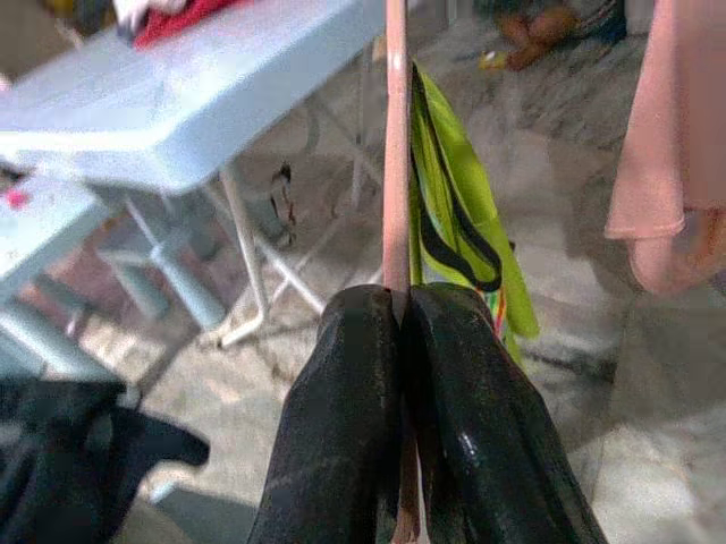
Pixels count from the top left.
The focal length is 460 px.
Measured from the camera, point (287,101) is 38.0 cm away.
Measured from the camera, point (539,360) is 94.8 cm away.
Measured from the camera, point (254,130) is 36.1 cm away.
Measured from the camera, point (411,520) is 7.9 cm away.
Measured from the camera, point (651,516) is 72.1 cm away.
